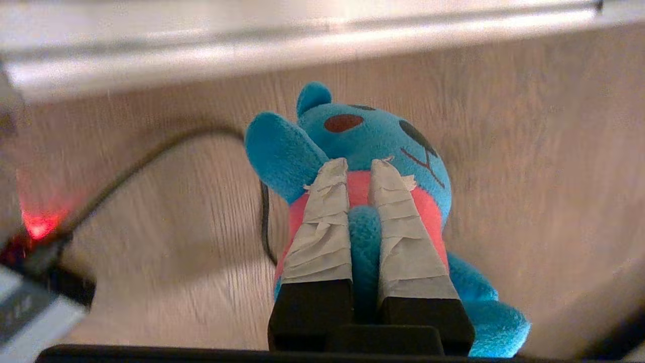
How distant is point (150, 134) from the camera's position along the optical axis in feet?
1.243

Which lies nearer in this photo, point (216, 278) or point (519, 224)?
point (216, 278)

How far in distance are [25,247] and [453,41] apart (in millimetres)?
577

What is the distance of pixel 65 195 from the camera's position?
0.361 metres

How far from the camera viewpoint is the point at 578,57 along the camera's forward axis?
2.278 ft

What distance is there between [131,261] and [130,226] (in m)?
0.049

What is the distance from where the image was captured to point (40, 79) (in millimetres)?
273

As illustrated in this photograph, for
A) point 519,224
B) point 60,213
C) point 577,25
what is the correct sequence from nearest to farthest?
point 60,213 → point 577,25 → point 519,224

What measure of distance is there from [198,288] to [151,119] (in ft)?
0.787

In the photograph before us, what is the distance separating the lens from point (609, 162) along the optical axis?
898 millimetres

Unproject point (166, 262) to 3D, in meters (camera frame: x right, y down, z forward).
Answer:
(-0.209, 0.103, 0.431)

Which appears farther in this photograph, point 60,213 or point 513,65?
point 513,65

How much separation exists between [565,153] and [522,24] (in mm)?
428

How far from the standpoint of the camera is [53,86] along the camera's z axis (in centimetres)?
28.1

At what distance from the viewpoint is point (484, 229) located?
72.0 centimetres

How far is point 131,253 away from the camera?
0.408 m

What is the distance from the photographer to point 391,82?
1.650 feet

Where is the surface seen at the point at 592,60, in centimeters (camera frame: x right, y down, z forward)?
(60.2, -27.9, 72.3)

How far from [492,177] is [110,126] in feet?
2.209

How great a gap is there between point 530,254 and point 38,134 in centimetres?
99.9

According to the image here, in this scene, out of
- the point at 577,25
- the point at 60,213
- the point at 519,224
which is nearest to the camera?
the point at 60,213

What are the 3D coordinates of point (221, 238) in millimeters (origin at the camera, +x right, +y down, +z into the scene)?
(-142, 74, 454)
